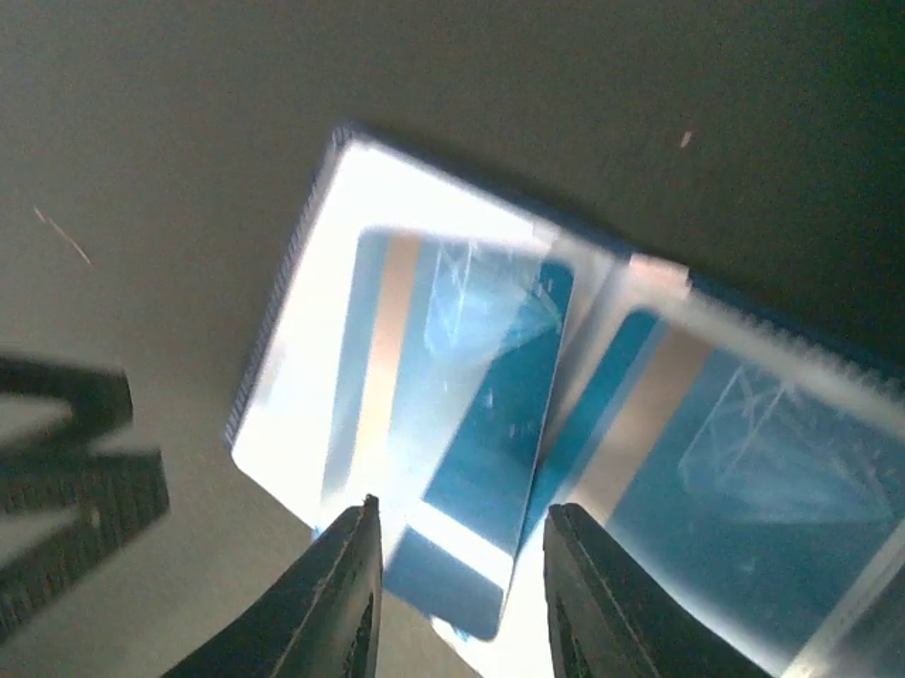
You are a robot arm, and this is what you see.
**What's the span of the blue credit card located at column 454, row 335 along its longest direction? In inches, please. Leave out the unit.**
3.3

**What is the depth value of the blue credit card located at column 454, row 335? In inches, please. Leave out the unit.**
4.8

